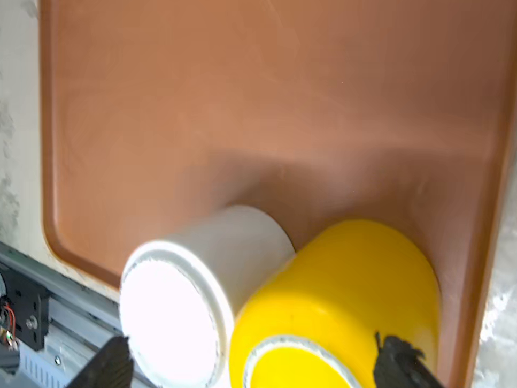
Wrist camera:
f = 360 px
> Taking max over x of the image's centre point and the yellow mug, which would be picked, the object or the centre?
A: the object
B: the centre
A
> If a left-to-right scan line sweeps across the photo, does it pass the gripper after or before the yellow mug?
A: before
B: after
A
